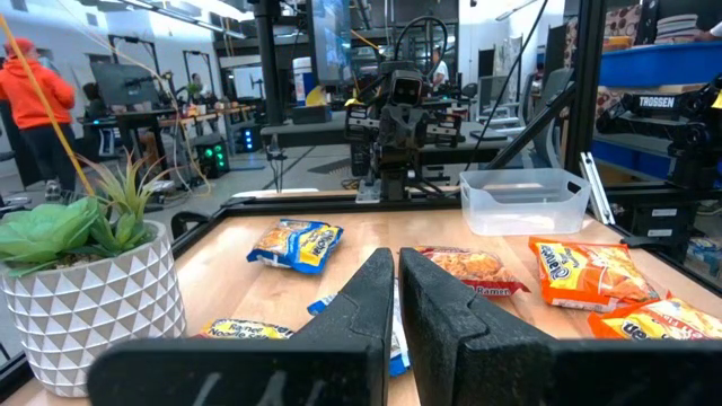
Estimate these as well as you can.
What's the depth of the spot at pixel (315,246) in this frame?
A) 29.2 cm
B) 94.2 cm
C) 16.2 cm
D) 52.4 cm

D)

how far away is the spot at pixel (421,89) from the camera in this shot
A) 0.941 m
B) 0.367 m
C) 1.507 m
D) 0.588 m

D)

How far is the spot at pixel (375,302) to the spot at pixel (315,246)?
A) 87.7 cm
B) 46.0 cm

B)

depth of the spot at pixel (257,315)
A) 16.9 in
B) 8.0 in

A)

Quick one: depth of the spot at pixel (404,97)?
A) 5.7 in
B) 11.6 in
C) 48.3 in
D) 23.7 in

D)

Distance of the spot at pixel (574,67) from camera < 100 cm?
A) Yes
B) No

A)

